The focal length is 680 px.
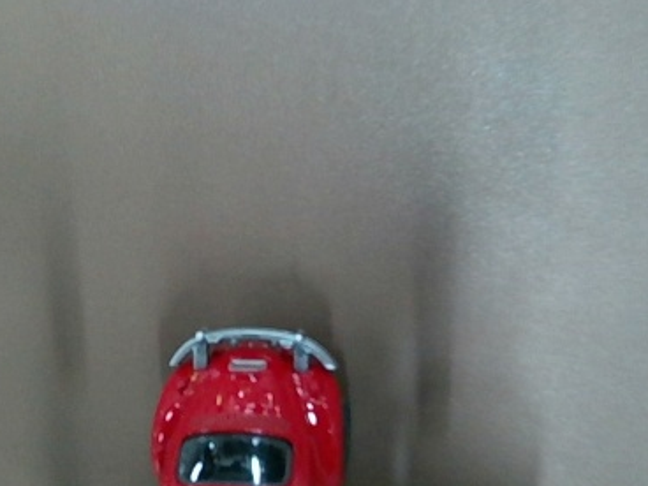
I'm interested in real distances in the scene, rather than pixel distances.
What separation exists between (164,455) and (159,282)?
4.6 centimetres

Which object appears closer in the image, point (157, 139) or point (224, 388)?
point (224, 388)

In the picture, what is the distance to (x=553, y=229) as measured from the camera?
0.539 feet

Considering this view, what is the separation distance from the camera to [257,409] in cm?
14.1

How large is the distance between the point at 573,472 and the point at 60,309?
137mm

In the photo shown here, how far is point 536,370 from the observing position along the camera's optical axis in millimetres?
166

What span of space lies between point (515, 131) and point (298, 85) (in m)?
0.052

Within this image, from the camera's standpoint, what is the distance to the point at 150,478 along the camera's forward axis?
0.174 meters

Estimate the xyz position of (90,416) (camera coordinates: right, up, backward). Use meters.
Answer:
(-0.062, -0.046, -0.174)

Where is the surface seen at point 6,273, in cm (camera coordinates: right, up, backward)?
(-8.2, -0.8, -17.4)

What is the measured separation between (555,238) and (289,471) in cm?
8.3

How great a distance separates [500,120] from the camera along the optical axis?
0.538 ft

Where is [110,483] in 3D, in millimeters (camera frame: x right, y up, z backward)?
(-57, -64, -175)

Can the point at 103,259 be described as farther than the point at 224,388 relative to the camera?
Yes

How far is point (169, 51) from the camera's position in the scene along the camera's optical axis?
0.552 ft

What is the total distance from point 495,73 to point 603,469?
0.100 metres

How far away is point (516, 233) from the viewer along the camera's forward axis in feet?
0.541

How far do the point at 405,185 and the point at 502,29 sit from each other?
0.137ft

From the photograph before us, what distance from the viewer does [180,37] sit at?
168mm

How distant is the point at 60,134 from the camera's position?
171mm
